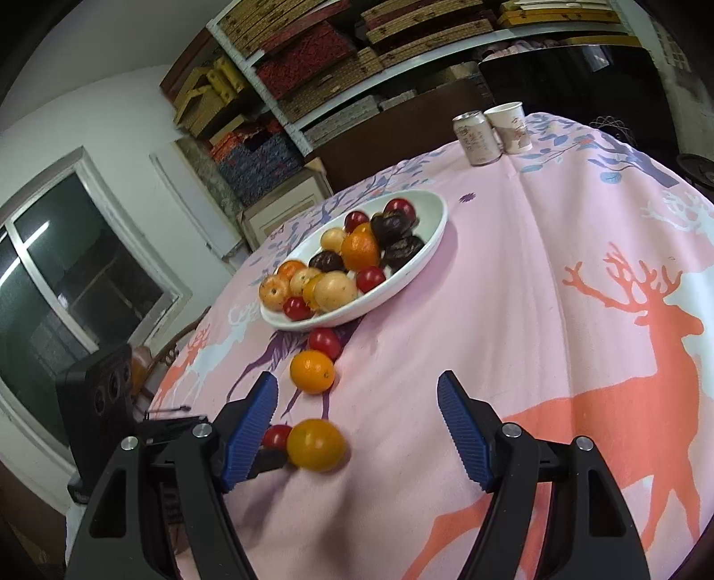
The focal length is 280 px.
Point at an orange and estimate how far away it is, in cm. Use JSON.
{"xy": [311, 367], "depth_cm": 21.2}
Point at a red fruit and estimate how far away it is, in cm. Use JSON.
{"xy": [323, 341], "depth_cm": 23.7}
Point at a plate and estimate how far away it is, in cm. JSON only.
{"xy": [432, 212], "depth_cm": 30.0}
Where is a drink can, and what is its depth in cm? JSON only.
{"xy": [472, 127], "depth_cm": 35.1}
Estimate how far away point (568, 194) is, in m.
0.209
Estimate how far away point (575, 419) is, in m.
0.098
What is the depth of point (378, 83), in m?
0.916
